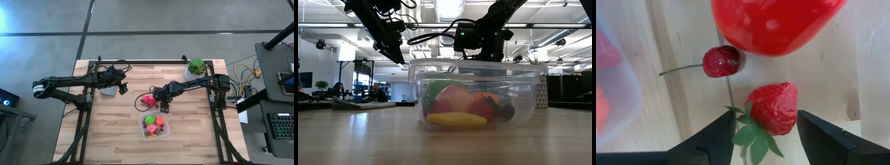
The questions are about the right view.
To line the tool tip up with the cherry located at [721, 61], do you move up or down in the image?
Up.
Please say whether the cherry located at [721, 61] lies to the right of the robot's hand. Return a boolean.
False
